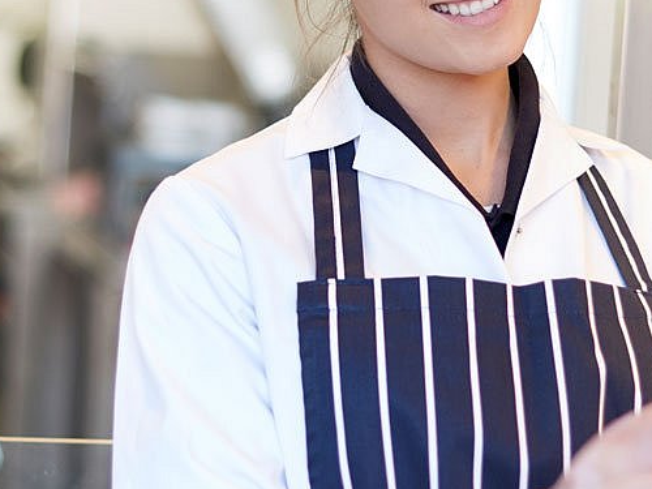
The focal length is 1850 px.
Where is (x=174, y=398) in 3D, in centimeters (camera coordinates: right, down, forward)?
(-9, 9, 110)

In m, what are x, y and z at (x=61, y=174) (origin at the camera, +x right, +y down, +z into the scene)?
(-0.79, -0.21, 5.52)

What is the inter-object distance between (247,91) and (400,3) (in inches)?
155

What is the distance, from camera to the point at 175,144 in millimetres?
4883

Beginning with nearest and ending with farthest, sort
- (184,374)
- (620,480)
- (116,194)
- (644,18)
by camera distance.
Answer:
(620,480), (184,374), (644,18), (116,194)

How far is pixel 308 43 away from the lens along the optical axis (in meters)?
1.52

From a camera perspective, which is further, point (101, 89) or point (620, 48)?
point (101, 89)

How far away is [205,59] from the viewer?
538cm

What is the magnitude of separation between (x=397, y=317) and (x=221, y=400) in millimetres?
129

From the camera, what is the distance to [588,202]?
1271 millimetres

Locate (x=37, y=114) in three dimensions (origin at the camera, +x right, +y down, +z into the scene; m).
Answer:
(-0.86, -0.39, 5.51)

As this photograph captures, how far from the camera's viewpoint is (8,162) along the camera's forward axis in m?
5.65

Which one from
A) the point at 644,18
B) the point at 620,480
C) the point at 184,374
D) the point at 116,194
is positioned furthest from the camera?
the point at 116,194

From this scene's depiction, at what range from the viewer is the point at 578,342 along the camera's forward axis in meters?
1.19

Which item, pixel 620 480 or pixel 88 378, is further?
pixel 88 378

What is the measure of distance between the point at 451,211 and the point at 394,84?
0.37 feet

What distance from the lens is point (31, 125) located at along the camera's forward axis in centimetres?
554

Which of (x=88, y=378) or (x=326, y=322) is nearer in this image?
(x=326, y=322)

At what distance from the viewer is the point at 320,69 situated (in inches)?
162

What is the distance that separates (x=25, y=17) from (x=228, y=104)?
731mm

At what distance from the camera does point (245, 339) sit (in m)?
1.14

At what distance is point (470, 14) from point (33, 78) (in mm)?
4355

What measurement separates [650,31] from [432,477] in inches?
32.2
